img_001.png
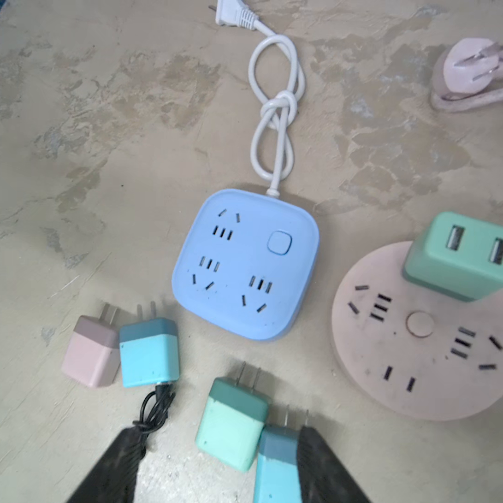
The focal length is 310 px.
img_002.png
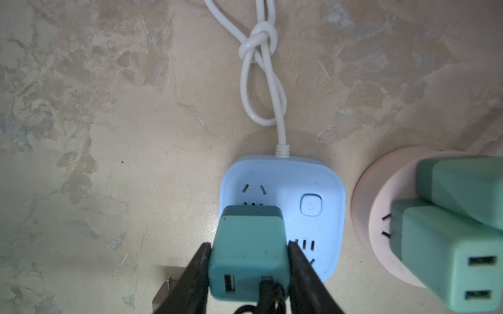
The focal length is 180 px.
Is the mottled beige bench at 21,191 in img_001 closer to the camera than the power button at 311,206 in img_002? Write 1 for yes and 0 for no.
0

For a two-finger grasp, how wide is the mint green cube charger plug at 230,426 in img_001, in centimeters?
Roughly 4.0 centimeters

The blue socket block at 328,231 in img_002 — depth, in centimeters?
Roughly 13.6 centimeters

